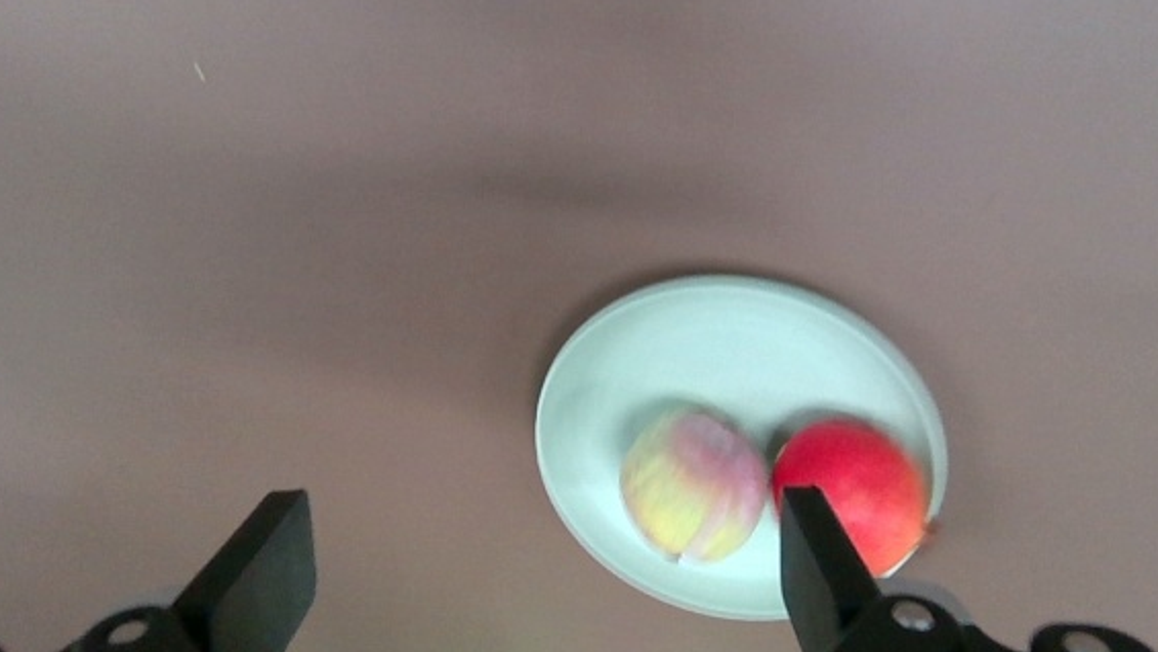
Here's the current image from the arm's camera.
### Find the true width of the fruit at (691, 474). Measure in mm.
74

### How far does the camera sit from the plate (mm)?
433

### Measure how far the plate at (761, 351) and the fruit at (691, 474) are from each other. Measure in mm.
77

